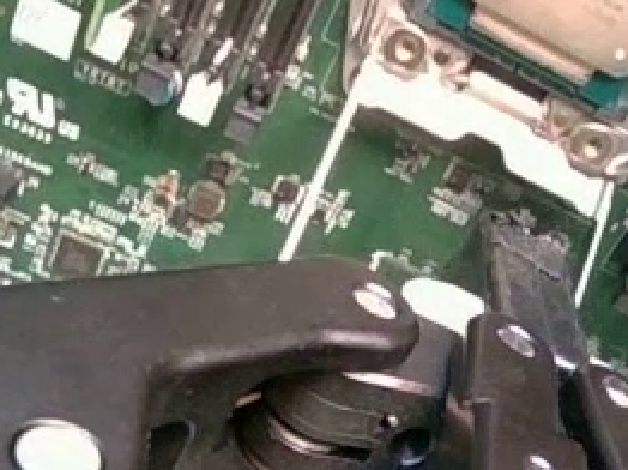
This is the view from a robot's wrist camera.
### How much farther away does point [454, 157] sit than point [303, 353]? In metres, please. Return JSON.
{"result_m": 0.123}

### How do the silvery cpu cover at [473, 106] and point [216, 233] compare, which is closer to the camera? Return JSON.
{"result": "silvery cpu cover at [473, 106]"}

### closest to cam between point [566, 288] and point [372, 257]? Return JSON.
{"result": "point [566, 288]"}

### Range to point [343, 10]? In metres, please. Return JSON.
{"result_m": 0.212}

